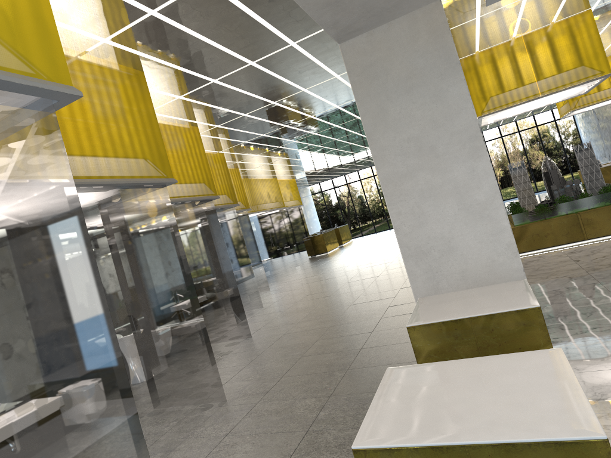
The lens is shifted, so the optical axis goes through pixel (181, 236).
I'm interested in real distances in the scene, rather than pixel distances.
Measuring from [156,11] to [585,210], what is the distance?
13.7 metres

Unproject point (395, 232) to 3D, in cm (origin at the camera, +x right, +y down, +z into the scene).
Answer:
(360, -7, 857)

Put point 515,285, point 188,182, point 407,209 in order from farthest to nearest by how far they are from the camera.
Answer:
point 188,182
point 407,209
point 515,285

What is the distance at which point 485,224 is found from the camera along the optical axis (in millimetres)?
7912

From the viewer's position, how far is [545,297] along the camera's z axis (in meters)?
9.68

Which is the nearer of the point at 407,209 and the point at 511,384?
the point at 511,384

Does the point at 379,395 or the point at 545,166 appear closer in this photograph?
the point at 379,395

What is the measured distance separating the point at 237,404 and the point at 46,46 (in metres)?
6.63

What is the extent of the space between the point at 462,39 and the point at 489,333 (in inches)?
395

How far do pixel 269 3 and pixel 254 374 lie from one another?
6.60m

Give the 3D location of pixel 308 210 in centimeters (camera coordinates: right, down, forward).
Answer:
(1148, -236, 4622)

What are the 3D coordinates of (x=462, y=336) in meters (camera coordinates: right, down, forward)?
(3.02, 1.08, 5.48)

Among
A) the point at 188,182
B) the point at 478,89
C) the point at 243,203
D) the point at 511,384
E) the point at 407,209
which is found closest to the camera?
the point at 511,384

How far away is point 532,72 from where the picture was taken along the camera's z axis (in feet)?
45.3

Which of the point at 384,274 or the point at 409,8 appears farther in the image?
the point at 384,274

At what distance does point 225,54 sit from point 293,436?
6.48 meters

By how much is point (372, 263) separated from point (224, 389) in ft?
51.5

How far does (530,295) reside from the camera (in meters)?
5.57

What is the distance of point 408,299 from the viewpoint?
13018mm

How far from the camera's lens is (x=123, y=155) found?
25.5 feet

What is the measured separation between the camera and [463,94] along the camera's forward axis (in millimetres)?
7880

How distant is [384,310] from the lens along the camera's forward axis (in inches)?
488

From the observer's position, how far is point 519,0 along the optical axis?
10.8m
